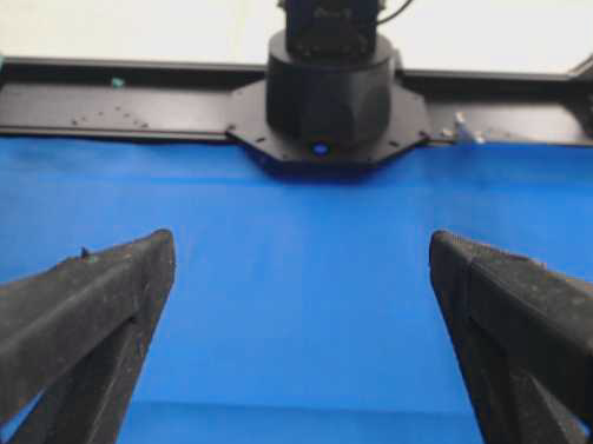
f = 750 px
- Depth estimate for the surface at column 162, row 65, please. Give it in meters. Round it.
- It's roughly 0.85 m from the lens.
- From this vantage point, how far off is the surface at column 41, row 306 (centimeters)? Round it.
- It's about 11 cm away.
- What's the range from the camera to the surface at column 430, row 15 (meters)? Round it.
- Depth: 2.54 m.
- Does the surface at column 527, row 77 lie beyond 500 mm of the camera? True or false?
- True.
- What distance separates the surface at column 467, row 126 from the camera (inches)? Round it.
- Its depth is about 28 in.
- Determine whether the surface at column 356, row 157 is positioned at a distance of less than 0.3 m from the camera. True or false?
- False.
